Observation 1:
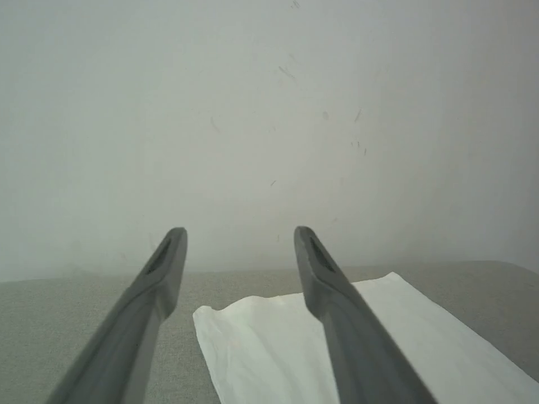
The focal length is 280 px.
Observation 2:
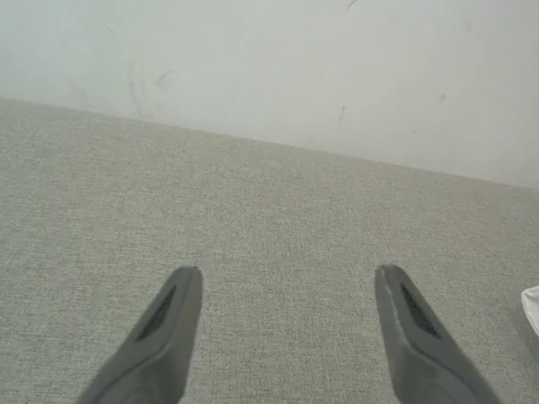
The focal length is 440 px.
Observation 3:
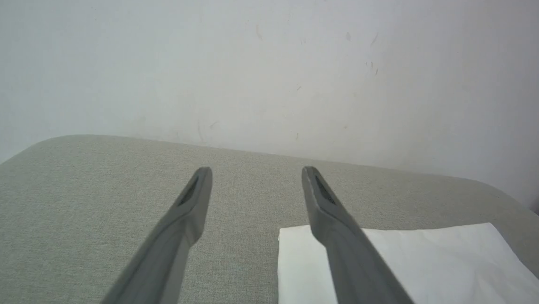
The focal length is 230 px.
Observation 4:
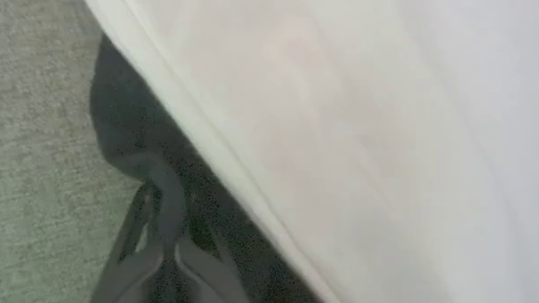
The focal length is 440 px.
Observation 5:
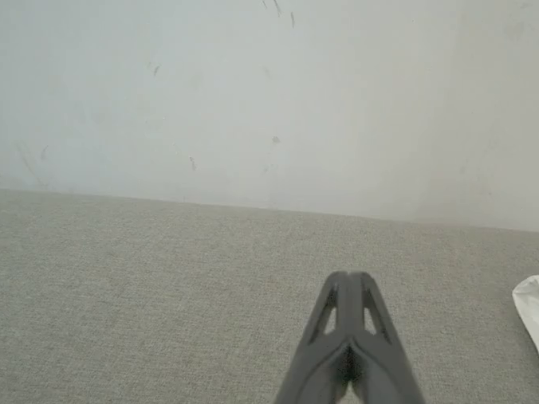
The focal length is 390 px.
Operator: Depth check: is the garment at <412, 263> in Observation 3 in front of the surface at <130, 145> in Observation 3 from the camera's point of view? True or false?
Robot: True.
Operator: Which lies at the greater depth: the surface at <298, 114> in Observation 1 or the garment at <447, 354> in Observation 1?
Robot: Comparing the garment at <447, 354> in Observation 1 and the surface at <298, 114> in Observation 1, the more distant object is the surface at <298, 114> in Observation 1.
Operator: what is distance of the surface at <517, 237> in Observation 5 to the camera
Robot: The camera is separated from the surface at <517, 237> in Observation 5 by 42.0 cm.
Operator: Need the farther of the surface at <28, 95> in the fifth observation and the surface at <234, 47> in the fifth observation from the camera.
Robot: Ranking the surface at <28, 95> in the fifth observation and the surface at <234, 47> in the fifth observation by depth, the farther comes out as the surface at <28, 95> in the fifth observation.
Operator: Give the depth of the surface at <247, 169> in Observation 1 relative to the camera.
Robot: Looking through the camera, the surface at <247, 169> in Observation 1 is about 51.8 cm away.
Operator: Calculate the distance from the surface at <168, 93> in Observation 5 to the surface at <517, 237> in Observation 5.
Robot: The straight-line distance between the surface at <168, 93> in Observation 5 and the surface at <517, 237> in Observation 5 is 48.3 cm.
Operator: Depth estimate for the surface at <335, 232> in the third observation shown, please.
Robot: The z-distance from the camera to the surface at <335, 232> in the third observation shown is 7.4 cm.
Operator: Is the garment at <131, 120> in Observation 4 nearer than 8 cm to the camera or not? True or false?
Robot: False.
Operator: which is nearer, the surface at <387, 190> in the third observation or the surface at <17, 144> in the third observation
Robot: Depth-wise, of the surface at <387, 190> in the third observation and the surface at <17, 144> in the third observation, the nearer is the surface at <387, 190> in the third observation.
